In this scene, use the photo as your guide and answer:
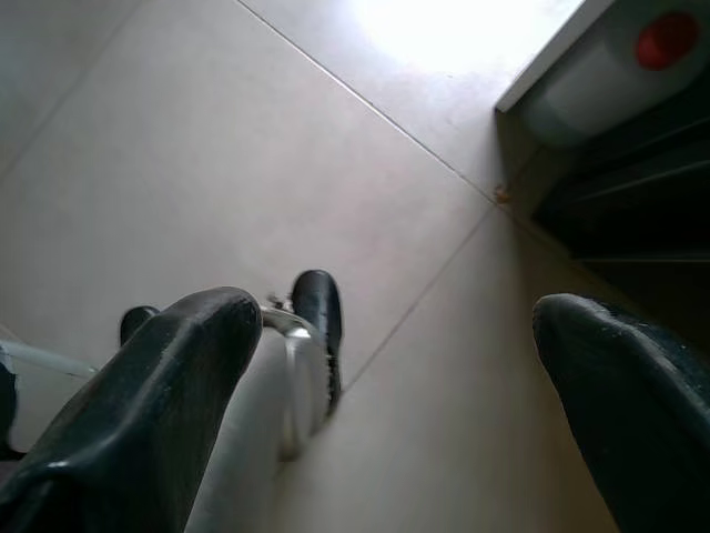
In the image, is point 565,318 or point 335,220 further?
point 335,220

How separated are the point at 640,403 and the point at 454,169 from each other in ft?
2.007

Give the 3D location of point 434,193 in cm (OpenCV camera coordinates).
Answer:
(11.4, -9.9, 65.2)

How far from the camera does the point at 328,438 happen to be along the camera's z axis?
0.674 meters

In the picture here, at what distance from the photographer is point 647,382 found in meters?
0.065

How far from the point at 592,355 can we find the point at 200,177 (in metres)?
0.651

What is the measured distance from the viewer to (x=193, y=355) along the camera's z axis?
7.0 cm

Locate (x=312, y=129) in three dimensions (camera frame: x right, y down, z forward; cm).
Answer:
(-6.3, -19.2, 65.0)

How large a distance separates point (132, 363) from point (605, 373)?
0.246ft

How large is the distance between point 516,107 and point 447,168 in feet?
0.414

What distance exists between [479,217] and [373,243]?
0.160 m

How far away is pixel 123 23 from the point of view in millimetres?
651

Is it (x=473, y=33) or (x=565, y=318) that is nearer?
(x=565, y=318)

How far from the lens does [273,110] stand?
2.131ft

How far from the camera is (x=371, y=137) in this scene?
0.649 m

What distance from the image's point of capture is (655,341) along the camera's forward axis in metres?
0.069

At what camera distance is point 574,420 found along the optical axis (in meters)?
0.087

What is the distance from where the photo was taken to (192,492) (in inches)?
2.88

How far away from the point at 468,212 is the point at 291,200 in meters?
0.259

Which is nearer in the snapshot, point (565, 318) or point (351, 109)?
point (565, 318)

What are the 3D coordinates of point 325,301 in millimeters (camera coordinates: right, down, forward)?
(-42, 54, 620)
